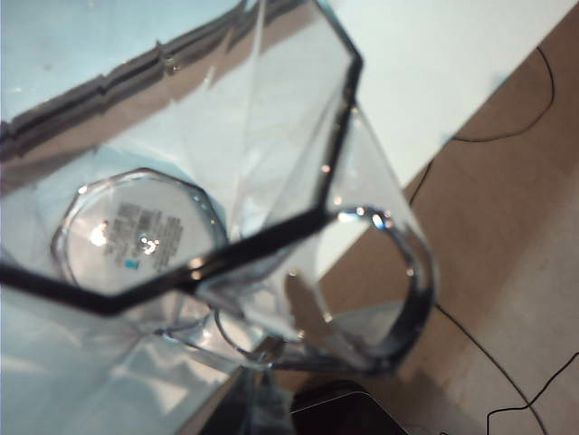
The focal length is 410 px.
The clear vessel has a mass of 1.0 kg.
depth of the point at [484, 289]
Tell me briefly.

Roughly 106.4 centimeters from the viewpoint.

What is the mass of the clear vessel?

The clear vessel has a mass of 1.0 kg.

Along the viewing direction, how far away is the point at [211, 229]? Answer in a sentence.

I'd estimate 16.1 centimeters.

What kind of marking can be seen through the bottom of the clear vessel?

A block of small dark print

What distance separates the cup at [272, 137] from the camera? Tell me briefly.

About 18.4 centimeters from the camera.

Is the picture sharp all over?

No, much of it is soft and blurry, especially the nearby rim.

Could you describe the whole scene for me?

A clear plastic pitcher-like vessel with a faceted rim and a looped handle fills much of the view, seen from above over a pale tabletop. Past the edge of the table is a brownish floor with thin dark cables running across it. Part of a dark object shows at the bottom edge.

